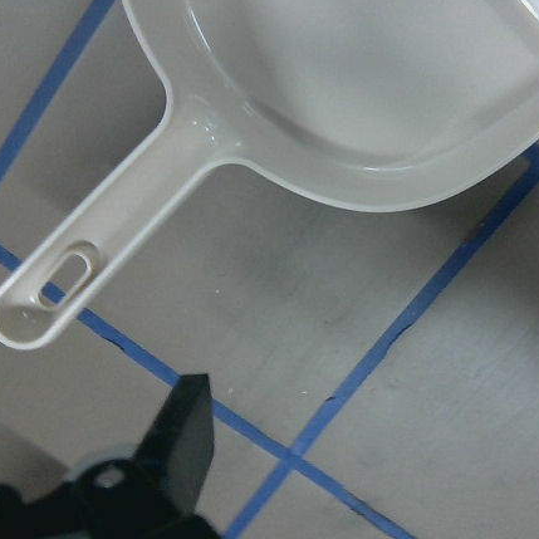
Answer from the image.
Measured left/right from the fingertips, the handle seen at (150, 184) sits 4 inches left.
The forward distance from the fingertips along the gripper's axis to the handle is 4 inches.
